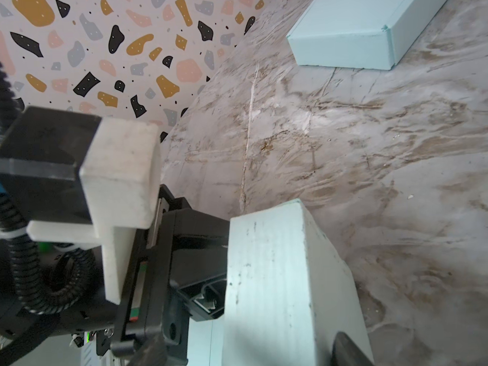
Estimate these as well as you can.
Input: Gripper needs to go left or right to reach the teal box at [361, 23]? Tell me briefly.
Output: The teal box? right.
